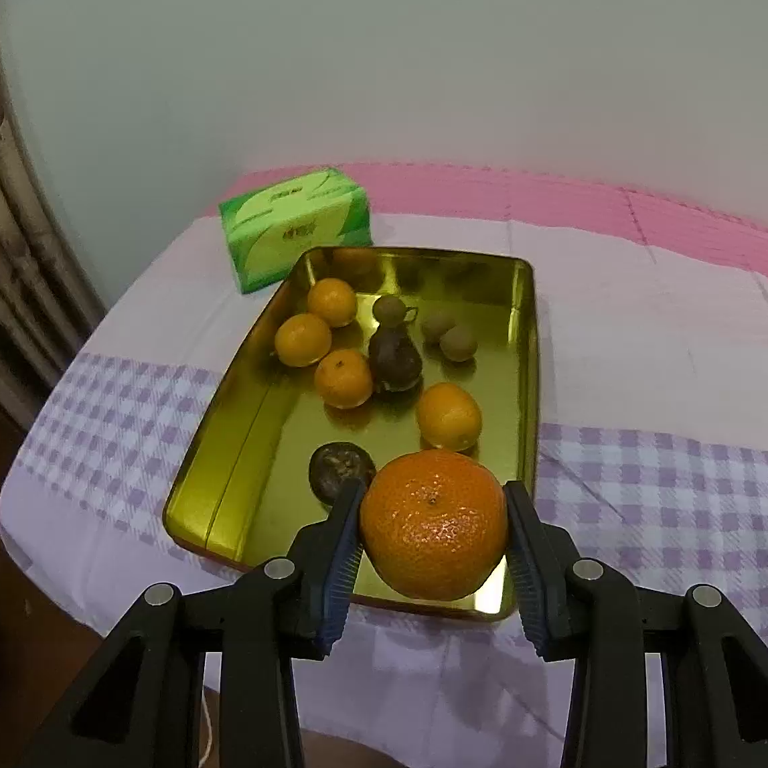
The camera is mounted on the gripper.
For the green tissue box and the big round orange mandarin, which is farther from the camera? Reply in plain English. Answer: As for the green tissue box and the big round orange mandarin, the farther away is the green tissue box.
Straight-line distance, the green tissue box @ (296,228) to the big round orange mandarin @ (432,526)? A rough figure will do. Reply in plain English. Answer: Straight-line distance, the green tissue box to the big round orange mandarin: 31 centimeters.
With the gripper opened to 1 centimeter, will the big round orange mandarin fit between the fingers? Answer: no
